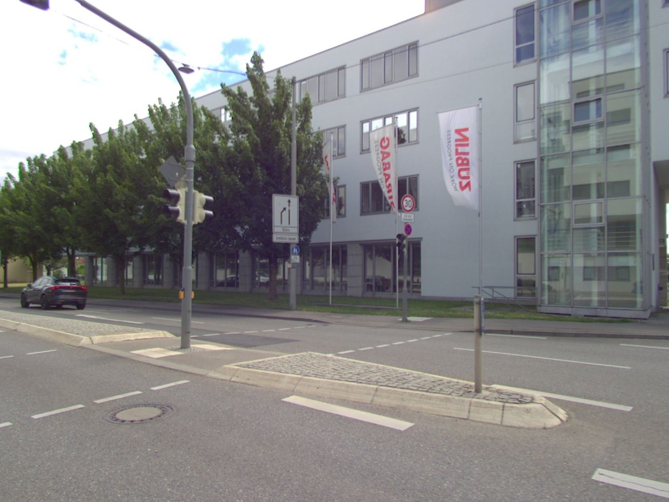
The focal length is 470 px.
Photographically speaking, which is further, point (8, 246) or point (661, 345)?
point (8, 246)

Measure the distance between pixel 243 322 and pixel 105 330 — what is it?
5.39 meters

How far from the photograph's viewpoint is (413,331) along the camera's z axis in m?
12.9

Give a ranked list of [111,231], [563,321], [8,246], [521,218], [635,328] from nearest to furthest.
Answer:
[635,328] → [563,321] → [521,218] → [111,231] → [8,246]

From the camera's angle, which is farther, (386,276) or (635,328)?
(386,276)

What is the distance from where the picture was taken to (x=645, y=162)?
16890mm

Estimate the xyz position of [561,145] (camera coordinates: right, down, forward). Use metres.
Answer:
(9.78, -4.42, 21.30)

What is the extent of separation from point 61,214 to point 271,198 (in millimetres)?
21089

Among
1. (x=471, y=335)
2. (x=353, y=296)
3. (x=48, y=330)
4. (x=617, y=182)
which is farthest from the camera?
(x=353, y=296)

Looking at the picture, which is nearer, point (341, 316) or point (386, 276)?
point (341, 316)

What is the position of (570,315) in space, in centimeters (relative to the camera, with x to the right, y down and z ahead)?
(785, 212, 1638)

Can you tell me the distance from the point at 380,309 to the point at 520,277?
9316 mm

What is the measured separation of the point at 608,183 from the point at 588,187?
424 cm

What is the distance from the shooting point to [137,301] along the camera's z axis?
87.7 feet

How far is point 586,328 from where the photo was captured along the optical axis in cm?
1291

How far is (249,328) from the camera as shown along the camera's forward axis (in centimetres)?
1314

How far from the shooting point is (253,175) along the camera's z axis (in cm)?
2007

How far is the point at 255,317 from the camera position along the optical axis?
17.4 meters

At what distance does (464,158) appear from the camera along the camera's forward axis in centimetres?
1869

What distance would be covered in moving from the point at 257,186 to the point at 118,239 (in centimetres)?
1548

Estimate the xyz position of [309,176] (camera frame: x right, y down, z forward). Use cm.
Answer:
(-133, -368, 2388)

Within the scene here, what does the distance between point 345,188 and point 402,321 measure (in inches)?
587

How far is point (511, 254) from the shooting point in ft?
77.0
